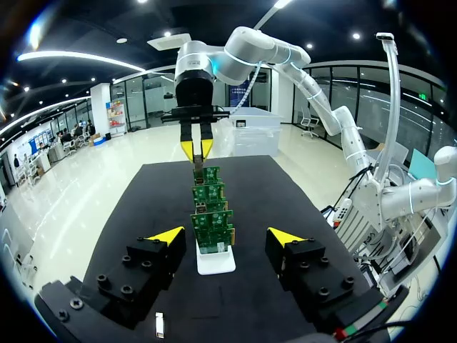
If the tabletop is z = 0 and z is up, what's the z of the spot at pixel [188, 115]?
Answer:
Its height is 276 millimetres.
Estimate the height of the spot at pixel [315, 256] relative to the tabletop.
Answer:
It's 240 millimetres up.
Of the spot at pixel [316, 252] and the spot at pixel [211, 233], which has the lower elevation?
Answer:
It's the spot at pixel [211, 233].
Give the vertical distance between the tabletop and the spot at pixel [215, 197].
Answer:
Its height is 121 millimetres.
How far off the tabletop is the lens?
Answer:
The camera is at 308 millimetres.
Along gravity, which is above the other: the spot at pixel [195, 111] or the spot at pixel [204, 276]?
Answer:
It's the spot at pixel [195, 111].
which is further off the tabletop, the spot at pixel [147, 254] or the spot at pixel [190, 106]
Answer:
The spot at pixel [190, 106] is higher.
